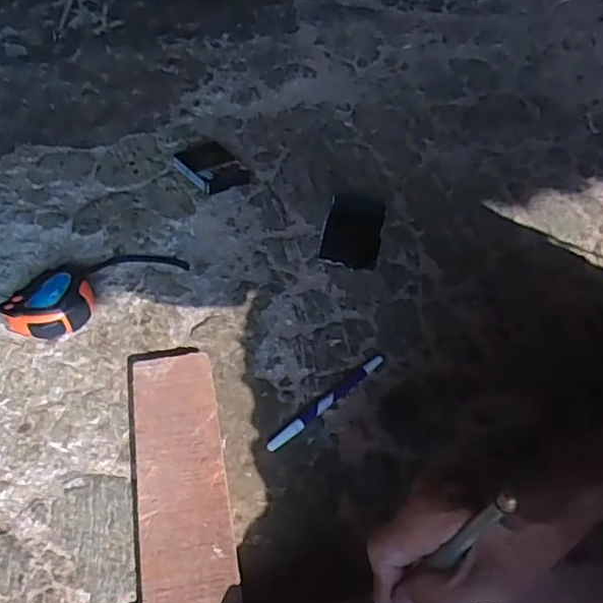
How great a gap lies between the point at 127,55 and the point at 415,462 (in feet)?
2.518

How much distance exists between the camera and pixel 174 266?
682mm

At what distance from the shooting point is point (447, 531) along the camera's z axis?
0.328m

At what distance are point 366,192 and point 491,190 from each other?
15.3 cm

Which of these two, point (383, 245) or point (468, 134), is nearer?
point (383, 245)

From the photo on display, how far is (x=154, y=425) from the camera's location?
50.7 cm

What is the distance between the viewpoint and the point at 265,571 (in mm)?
458

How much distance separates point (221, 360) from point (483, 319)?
272 mm

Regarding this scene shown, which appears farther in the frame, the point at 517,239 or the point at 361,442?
the point at 517,239

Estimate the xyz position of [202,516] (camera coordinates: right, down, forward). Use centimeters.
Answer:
(-7.8, 16.9, 45.3)

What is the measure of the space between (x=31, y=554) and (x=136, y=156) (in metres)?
0.517

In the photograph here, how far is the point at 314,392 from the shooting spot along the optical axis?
0.577 m

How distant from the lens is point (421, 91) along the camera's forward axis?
89.7 centimetres

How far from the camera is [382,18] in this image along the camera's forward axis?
1.028m

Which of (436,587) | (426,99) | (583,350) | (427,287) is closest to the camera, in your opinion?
(436,587)

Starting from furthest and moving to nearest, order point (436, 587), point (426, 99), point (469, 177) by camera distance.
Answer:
1. point (426, 99)
2. point (469, 177)
3. point (436, 587)

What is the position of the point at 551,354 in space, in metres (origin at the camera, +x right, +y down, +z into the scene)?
(0.244, 0.053, 0.595)

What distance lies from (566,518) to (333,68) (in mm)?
767

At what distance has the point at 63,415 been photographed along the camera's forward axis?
555 millimetres

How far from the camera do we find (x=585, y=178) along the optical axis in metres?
0.774

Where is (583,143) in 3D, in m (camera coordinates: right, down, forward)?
(0.365, -0.201, 0.822)

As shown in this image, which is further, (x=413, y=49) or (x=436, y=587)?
(x=413, y=49)

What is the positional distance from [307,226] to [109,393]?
0.985 feet
